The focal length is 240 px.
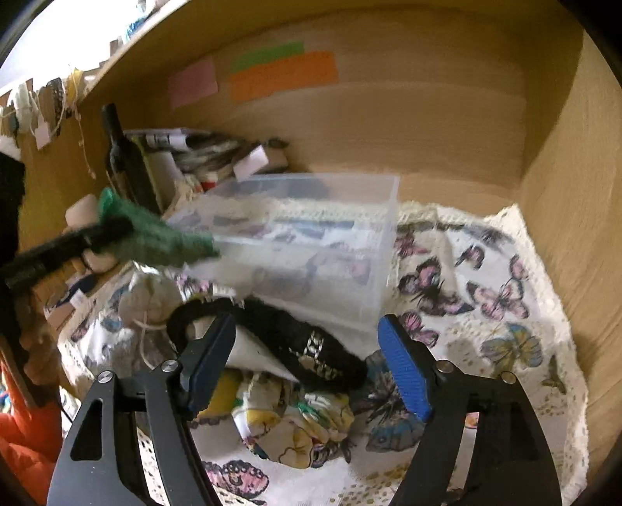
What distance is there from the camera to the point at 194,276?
0.265 metres

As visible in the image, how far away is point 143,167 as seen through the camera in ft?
1.081

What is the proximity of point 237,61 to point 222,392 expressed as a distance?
0.494m

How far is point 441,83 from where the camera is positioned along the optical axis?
0.244 meters

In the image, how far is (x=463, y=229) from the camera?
0.259 m

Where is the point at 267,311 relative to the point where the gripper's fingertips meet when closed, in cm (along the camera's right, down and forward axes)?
(-2.3, -0.5, 1.0)

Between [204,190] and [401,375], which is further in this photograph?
[204,190]

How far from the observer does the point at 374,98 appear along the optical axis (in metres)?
0.303

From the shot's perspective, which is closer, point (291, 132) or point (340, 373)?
point (340, 373)

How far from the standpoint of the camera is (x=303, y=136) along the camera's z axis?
0.387 meters

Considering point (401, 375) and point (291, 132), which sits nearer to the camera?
point (401, 375)

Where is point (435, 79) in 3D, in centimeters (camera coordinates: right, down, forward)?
(19.5, -26.6, 24.3)

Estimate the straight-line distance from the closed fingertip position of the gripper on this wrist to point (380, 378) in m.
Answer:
0.074

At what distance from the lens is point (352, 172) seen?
39.8 centimetres

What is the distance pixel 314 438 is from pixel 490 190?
0.429 meters

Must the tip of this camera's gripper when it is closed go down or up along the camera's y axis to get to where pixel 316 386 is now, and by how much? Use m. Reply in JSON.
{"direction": "down", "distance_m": 0.033}

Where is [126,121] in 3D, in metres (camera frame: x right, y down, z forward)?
(-0.420, -0.319, 0.375)

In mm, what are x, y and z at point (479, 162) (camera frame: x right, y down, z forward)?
(284, -155, 290)

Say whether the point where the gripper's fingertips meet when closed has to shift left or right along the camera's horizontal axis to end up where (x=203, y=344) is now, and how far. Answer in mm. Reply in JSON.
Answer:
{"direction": "left", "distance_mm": 40}

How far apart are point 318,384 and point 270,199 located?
0.314 metres

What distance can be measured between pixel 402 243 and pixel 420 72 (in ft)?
0.872

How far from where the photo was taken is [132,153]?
30.1cm

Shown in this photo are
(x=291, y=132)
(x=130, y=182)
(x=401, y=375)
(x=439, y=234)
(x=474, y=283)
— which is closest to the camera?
(x=401, y=375)

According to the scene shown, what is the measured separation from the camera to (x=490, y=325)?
0.499ft

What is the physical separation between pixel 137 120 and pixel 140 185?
0.837 feet

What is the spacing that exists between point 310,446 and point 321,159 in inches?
16.27

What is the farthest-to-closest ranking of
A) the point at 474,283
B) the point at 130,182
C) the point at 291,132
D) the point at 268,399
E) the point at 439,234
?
the point at 291,132 > the point at 130,182 > the point at 439,234 > the point at 474,283 > the point at 268,399
